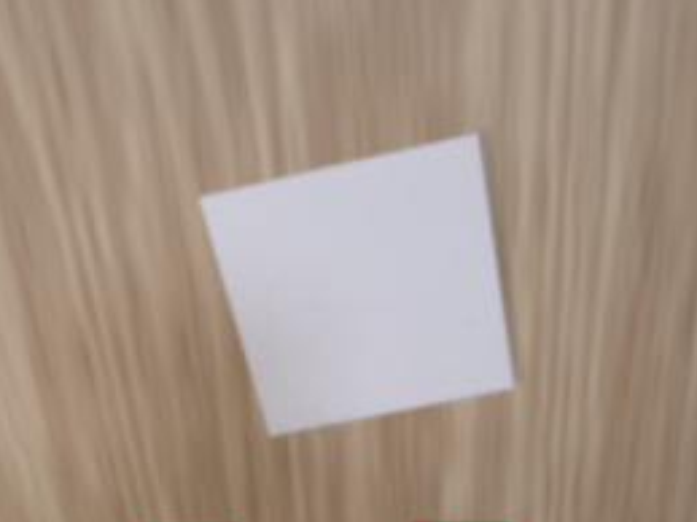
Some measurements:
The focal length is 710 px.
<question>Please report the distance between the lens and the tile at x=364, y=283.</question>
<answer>~23.4 centimetres</answer>
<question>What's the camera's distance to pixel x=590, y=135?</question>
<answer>~22.5 centimetres</answer>
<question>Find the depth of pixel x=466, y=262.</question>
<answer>~23.3 centimetres</answer>
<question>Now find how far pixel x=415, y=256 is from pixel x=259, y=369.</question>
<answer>~6.6 centimetres</answer>
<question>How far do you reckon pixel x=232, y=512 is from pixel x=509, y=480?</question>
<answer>~10.6 centimetres</answer>
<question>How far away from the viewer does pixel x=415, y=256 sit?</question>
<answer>~23.2 centimetres</answer>
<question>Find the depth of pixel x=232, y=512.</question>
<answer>~26.1 centimetres</answer>
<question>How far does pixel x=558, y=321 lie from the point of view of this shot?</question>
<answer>~24.2 centimetres</answer>
